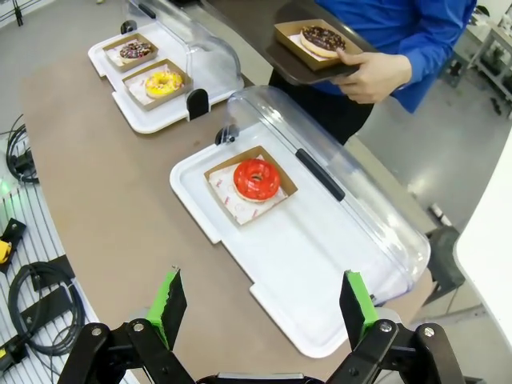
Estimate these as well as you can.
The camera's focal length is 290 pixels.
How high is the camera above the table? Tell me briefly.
It's 51.2 cm up.
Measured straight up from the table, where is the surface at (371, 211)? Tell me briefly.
It's 18.6 cm up.
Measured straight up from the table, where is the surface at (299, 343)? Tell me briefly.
It's 2.4 cm up.
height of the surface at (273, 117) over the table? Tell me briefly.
It's 18.2 cm up.
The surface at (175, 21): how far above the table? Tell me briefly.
It's 19.4 cm up.
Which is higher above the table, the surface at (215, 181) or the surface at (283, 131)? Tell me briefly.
It's the surface at (283, 131).
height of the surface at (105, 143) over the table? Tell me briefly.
It's 0.0 cm up.
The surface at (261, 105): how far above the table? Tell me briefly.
It's 18.0 cm up.
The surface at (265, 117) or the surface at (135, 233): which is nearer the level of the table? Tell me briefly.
The surface at (135, 233) is lower.
